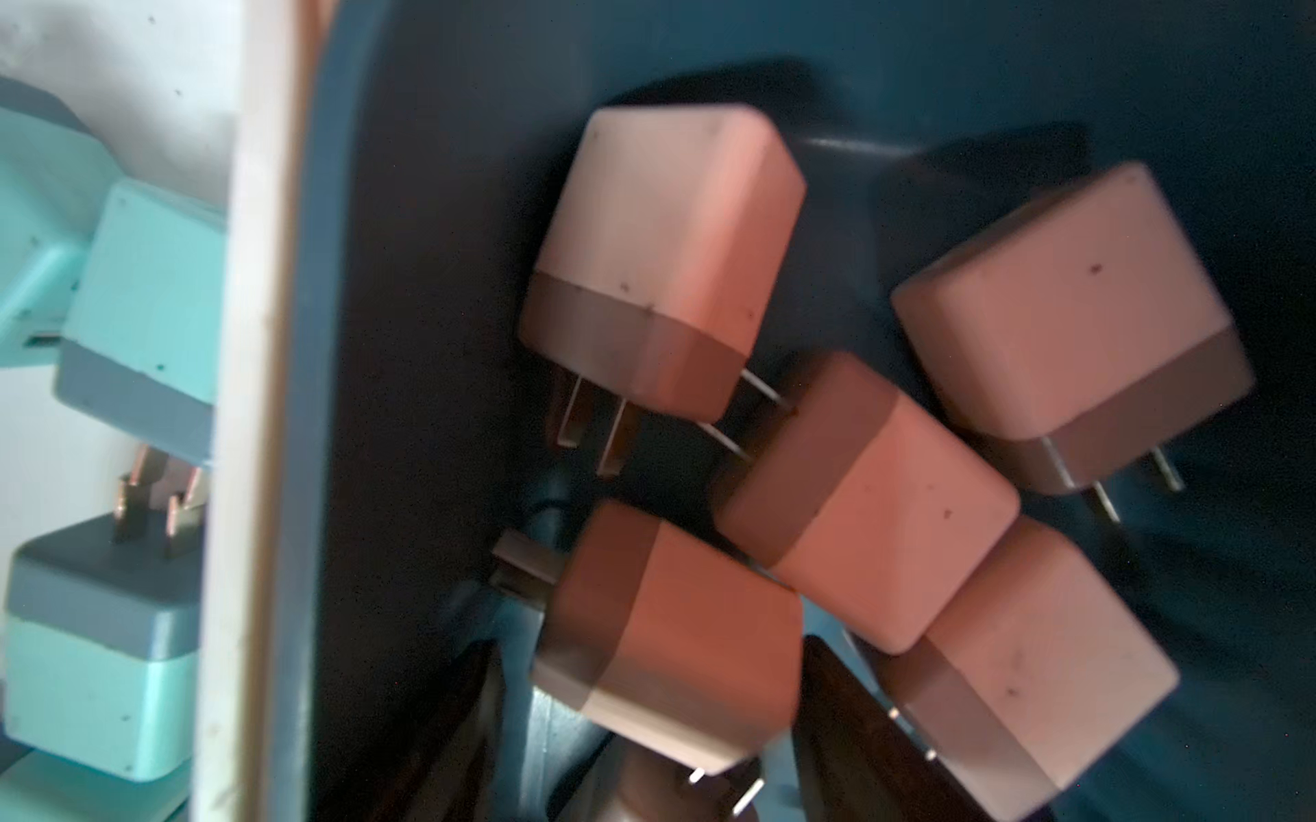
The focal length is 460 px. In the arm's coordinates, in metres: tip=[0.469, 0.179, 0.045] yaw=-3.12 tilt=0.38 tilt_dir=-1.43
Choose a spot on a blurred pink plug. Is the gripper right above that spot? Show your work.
Blurred pink plug: pixel (671, 633)
Spot straight below the gripper: (646, 663)
Offset right in the picture ~ 0.004 m
Offset up in the picture ~ 0.018 m
Picture right, in the arm's axes = (cos(yaw), sin(yaw)) = (cos(-3.12), sin(-3.12)) = (-1.000, -0.022)
Picture up, in the arm's axes = (-sin(yaw), cos(yaw)) = (0.022, -1.000)
Move = offset right * picture right + offset up * picture up = 0.004 * (-1.000, -0.022) + 0.018 * (0.022, -1.000) = (-0.004, -0.018) m
New position = tip + move = (0.469, 0.179) + (-0.004, -0.018) = (0.465, 0.161) m
Distance to move = sqrt((-0.004)**2 + (-0.018)**2) = 0.018 m
Lined up (within 0.02 m)? 0.018 < 0.02, so yes
